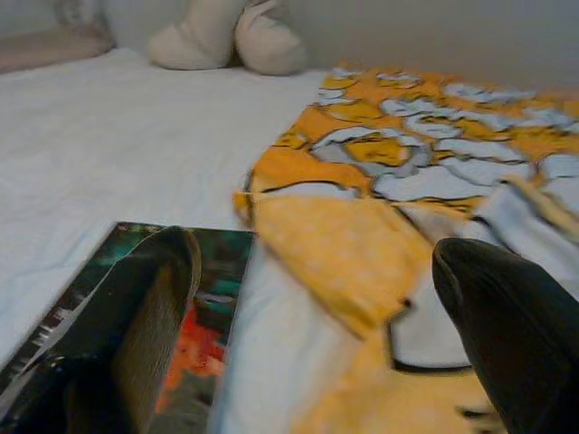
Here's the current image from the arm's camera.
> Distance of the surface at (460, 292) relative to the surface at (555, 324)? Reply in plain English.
The Euclidean distance from the surface at (555, 324) to the surface at (460, 292) measures 2.7 centimeters.
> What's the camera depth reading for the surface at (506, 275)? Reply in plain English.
The surface at (506, 275) sits 7.4 centimeters from the camera.
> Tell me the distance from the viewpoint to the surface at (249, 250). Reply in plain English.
From where the picture was taken, the surface at (249, 250) is about 33.7 centimeters away.
